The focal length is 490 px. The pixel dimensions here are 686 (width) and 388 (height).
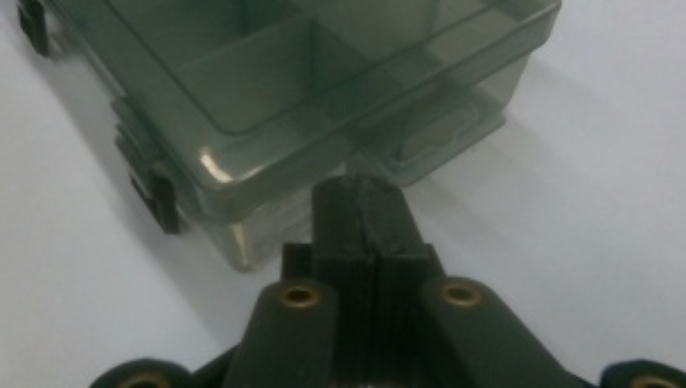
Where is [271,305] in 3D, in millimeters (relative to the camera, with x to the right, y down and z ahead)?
(-10, 16, 69)

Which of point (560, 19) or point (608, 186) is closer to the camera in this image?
point (608, 186)

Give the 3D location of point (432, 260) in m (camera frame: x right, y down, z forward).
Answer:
(0.014, 0.011, 0.081)

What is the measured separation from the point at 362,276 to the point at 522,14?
4.76 inches

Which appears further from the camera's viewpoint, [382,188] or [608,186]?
[608,186]

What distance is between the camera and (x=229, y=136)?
0.122m

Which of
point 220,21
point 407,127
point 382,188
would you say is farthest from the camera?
point 220,21

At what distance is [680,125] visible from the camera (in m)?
0.202

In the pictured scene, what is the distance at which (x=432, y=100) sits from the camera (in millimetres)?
142

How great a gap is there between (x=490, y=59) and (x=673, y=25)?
150 mm

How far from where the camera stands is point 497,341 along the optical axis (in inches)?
2.49

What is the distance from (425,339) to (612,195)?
139 millimetres

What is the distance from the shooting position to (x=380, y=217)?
91 mm

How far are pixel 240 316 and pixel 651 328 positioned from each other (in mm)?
120

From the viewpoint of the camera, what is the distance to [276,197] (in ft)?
0.405

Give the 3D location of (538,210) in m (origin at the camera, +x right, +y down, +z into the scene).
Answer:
(0.067, 0.006, 0.174)

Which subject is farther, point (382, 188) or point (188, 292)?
point (188, 292)

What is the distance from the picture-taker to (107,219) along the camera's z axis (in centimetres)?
16.1

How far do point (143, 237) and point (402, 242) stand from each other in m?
0.107

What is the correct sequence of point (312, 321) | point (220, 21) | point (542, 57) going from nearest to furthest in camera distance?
point (312, 321), point (220, 21), point (542, 57)

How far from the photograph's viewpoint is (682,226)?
0.567 feet

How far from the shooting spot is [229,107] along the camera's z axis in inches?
5.15

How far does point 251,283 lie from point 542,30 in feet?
0.406
